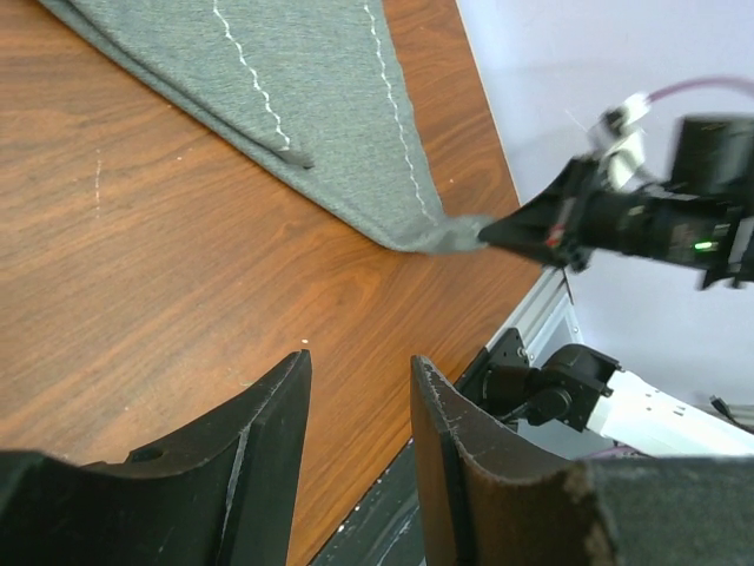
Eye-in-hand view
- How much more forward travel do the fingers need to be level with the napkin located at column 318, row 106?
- 327mm
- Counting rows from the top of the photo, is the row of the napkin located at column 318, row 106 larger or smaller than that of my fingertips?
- smaller
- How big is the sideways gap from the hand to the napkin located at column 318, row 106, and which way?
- left by 51mm
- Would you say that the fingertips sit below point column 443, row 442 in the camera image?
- no
